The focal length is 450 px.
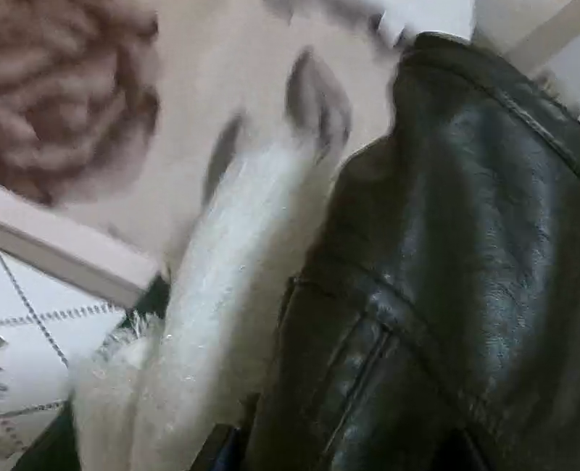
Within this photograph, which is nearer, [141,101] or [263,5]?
[141,101]

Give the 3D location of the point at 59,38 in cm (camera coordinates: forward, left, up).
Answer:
(39.7, 24.7, 21.7)

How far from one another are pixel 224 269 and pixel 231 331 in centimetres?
2.7

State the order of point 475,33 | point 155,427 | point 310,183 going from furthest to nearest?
point 475,33, point 310,183, point 155,427

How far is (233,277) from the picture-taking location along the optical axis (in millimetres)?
192

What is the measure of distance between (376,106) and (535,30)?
2.800ft

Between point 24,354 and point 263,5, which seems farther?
point 263,5

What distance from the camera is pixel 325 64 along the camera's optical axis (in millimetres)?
629

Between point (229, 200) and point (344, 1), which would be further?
point (344, 1)

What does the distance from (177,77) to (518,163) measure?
403 millimetres

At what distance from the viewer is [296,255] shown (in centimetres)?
20.5

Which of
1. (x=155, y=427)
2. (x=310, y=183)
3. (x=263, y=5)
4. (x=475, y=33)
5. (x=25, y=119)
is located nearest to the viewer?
(x=155, y=427)

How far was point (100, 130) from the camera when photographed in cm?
37.6

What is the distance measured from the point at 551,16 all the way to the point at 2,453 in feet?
4.866

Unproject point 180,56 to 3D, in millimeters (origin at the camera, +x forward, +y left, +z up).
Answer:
(478, 129, 209)

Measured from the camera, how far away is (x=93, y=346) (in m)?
0.281

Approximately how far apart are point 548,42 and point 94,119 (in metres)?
1.291

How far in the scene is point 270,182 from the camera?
214 millimetres

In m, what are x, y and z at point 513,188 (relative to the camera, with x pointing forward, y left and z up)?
(0.142, -0.077, 0.019)

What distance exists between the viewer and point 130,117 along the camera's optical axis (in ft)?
1.316

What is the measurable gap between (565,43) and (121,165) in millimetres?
1328

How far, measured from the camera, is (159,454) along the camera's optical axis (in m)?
0.156

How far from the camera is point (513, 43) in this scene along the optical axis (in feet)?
3.763
